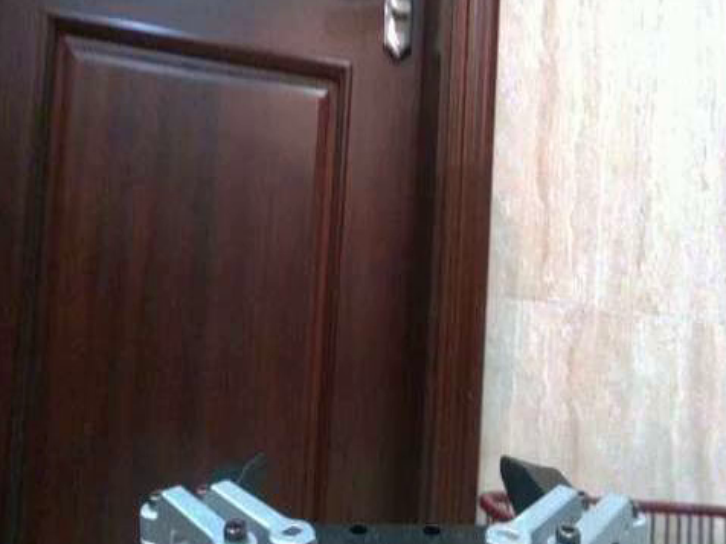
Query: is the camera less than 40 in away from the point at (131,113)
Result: Yes.
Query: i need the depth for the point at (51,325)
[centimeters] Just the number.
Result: 66.4
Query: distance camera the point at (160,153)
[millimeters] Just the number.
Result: 702
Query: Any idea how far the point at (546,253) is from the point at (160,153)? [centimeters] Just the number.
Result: 54.6
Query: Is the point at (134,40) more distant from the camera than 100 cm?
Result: No.
